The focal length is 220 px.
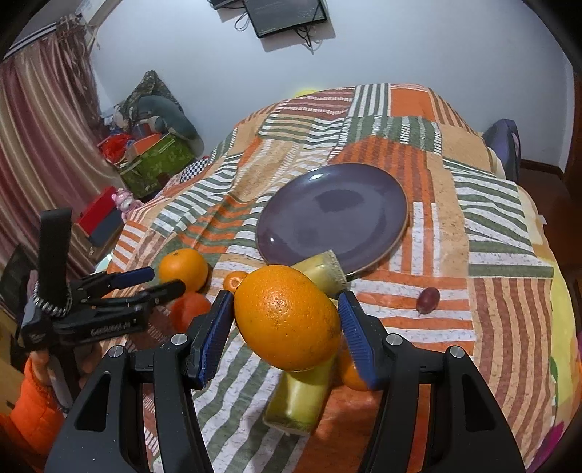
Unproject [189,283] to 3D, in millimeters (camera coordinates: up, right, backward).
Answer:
(-50, -113, -250)

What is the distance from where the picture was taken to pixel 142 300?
0.510 feet

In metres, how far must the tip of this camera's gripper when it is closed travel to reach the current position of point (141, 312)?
0.110

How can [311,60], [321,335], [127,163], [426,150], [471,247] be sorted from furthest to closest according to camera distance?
[127,163] → [311,60] → [426,150] → [471,247] → [321,335]

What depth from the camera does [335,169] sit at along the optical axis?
318 millimetres

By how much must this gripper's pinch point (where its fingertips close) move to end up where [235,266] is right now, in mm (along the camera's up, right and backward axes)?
(6, -62, -146)

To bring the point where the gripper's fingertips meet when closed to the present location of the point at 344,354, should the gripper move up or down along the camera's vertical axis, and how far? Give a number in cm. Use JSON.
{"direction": "down", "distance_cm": 4.7}

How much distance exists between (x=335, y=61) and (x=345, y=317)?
1344 millimetres

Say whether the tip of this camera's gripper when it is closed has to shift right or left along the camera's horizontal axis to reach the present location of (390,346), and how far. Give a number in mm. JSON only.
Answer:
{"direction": "right", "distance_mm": 37}

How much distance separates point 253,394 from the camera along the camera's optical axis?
15.2cm

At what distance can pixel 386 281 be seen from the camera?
0.644 feet

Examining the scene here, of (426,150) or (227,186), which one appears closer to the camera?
(426,150)

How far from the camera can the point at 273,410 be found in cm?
12.1

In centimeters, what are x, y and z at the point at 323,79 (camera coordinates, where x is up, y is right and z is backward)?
(92.8, 22.4, -103.1)

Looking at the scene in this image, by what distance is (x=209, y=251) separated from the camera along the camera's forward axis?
0.326 meters

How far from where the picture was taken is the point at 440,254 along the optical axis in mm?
189

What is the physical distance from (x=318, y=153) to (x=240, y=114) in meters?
1.188

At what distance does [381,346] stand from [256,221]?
26.7 cm

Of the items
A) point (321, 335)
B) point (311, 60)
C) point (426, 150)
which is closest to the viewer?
point (321, 335)

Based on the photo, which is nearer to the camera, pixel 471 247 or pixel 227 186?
pixel 471 247

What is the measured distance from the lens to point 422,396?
114 millimetres

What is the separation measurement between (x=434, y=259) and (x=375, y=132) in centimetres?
30.8

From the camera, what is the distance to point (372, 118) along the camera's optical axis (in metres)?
0.424

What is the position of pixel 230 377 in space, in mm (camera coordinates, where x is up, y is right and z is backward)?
(-120, -48, -168)

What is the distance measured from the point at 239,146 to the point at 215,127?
111.7cm

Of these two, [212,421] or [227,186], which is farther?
[227,186]

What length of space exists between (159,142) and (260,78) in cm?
81.2
